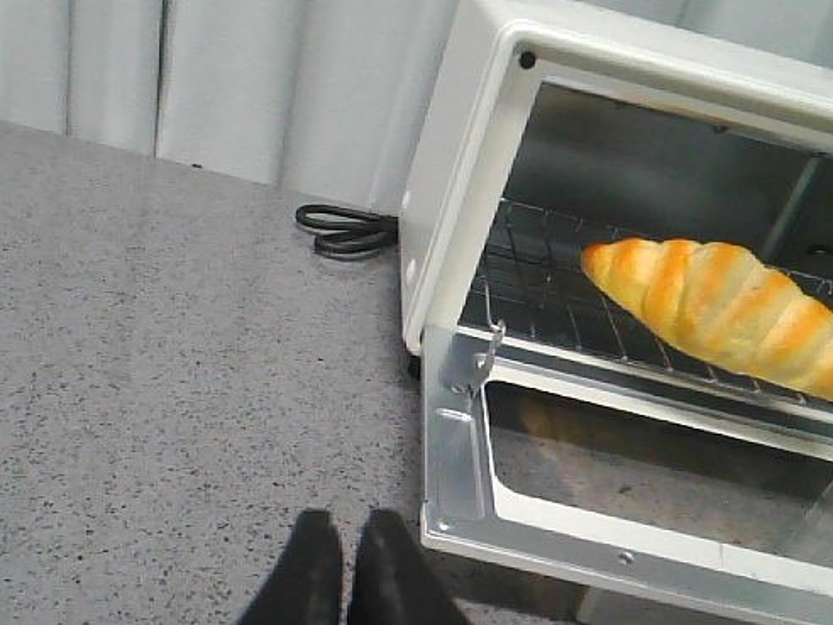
<question>How far must the jaws travel forward to reach the level of the oven seen at (x=708, y=507) in cm? Round it. Don't use digits.</question>
<answer>Twenty-eight centimetres</answer>
<question>Right or left: which way to slide the gripper toward the oven seen at (x=708, y=507)?</question>
<answer>Right</answer>
<question>Current distance from fingertips to the bread seen at (x=708, y=298) in cm? Round it. Don't use digits.</question>
<answer>Thirty-four centimetres</answer>
